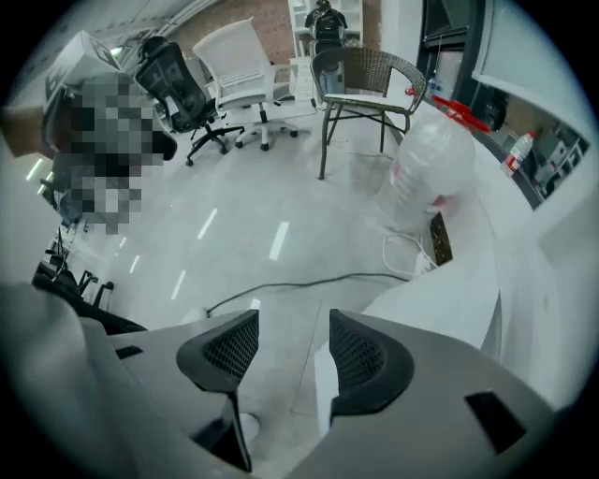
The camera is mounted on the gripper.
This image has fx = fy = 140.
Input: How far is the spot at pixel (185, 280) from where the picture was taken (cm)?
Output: 52.7
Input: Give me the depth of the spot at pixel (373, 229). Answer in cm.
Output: 56.1
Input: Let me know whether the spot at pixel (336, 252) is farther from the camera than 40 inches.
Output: No
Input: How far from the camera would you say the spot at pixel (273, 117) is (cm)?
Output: 145.4
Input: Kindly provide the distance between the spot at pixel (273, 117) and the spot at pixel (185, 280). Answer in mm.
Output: 1985
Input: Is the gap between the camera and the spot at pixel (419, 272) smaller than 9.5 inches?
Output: No
